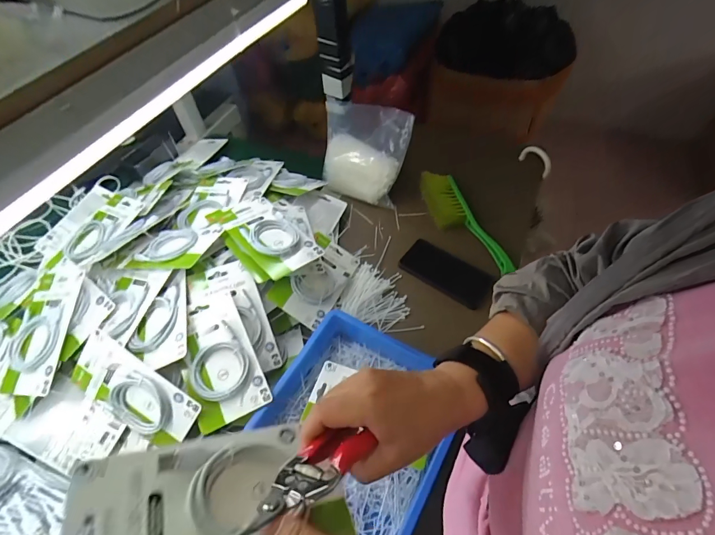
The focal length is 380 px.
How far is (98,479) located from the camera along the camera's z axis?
0.813ft

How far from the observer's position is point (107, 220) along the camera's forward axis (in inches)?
27.06

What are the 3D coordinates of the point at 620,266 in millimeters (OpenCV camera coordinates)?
(172, -1, 246)

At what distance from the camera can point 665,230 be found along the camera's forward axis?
0.236 meters

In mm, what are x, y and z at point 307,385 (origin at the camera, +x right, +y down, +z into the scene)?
(-77, 181, 575)

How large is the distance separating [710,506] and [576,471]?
56 mm

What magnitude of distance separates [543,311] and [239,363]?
399 mm

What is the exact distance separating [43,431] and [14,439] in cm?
3.2

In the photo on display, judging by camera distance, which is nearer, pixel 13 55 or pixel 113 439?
pixel 13 55

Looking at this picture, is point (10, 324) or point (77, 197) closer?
point (10, 324)

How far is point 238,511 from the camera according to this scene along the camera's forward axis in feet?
0.844

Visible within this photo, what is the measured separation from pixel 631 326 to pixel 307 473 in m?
0.223

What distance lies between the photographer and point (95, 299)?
0.574 meters

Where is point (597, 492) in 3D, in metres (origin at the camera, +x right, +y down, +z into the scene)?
(0.124, 0.117, 0.195)

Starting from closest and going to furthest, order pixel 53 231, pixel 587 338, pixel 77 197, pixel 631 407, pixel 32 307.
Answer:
pixel 631 407, pixel 587 338, pixel 32 307, pixel 53 231, pixel 77 197

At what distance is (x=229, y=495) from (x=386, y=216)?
24.56 inches

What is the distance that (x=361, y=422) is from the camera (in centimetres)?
26.9

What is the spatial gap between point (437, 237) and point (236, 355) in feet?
1.446

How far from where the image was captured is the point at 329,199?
79.6cm

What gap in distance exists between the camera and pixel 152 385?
0.487 meters

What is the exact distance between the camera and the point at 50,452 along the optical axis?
507 mm

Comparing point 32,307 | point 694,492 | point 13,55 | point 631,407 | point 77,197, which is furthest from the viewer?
point 77,197
